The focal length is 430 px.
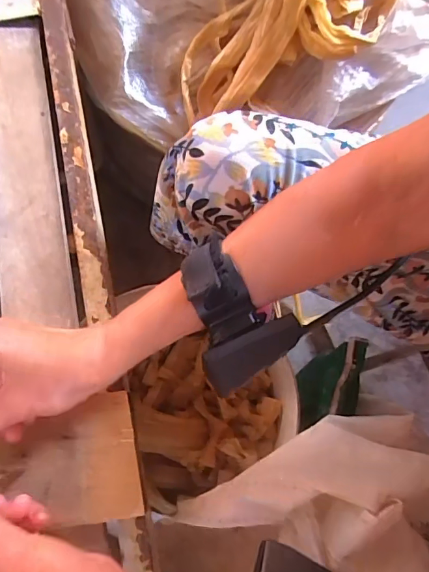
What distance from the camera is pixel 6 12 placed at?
464mm

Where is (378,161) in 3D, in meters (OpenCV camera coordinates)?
(0.098, -0.074, 0.261)

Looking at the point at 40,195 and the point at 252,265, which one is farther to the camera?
the point at 40,195

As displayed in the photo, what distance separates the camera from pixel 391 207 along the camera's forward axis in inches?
10.39

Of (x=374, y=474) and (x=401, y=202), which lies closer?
(x=401, y=202)

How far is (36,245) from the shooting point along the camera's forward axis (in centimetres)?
37.6

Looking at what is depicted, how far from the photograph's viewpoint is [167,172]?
0.353 metres

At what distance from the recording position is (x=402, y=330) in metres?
0.377

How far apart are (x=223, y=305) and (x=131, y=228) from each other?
0.555 metres

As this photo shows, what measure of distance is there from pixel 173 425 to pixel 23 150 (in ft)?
1.050

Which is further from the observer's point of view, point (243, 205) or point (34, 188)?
point (34, 188)

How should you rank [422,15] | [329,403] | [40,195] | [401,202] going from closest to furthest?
1. [401,202]
2. [40,195]
3. [329,403]
4. [422,15]

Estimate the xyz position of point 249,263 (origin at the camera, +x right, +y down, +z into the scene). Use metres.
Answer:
(0.022, -0.014, 0.279)

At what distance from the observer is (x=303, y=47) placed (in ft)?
1.596

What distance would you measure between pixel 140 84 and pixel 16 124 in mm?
164

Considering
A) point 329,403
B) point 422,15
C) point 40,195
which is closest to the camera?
point 40,195

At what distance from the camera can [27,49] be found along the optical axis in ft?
1.489

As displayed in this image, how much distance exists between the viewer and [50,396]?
263 millimetres

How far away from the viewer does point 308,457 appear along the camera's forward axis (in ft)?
1.059

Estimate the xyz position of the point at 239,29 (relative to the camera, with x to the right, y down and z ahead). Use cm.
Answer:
(2.7, -28.0, 47.9)

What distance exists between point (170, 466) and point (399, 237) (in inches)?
15.20

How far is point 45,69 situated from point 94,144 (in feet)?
0.981

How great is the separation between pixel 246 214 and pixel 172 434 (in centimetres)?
27.9
